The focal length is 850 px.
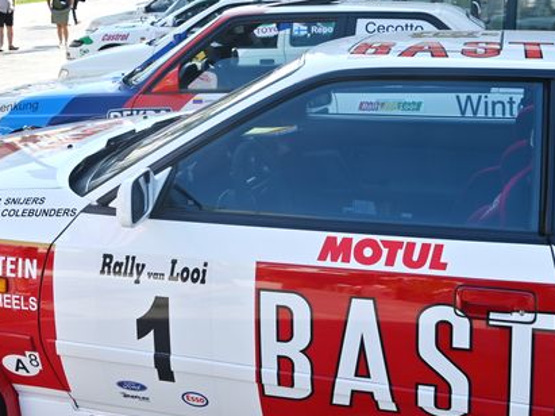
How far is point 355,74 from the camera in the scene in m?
2.75

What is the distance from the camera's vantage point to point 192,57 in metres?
6.16

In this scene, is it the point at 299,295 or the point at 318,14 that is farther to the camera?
the point at 318,14

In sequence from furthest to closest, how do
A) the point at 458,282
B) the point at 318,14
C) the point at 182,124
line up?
the point at 318,14 → the point at 182,124 → the point at 458,282

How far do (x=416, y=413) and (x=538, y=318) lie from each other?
47 cm

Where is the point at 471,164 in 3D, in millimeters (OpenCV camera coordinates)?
(659, -149, 2885)

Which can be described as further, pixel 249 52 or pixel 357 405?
pixel 249 52

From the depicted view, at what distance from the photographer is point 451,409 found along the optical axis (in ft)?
8.38

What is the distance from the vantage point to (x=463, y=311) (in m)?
2.48

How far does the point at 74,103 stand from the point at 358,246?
398 centimetres

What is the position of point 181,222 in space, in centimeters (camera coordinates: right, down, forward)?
(-31, 5, 276)

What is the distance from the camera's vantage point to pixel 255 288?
8.62ft

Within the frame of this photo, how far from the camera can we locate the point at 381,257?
257 centimetres

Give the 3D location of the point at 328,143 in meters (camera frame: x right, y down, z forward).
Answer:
(0.20, -0.25, 3.27)

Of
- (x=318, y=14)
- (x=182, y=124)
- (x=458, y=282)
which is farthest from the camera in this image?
(x=318, y=14)

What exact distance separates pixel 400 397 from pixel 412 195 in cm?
63

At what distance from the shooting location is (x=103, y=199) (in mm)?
2872

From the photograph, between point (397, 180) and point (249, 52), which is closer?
point (397, 180)

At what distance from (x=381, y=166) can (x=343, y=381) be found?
846mm

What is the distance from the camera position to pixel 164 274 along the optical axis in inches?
107

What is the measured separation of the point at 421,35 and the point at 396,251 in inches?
51.6

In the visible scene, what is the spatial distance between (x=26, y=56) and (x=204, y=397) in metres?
16.6

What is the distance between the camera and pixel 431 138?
328 centimetres
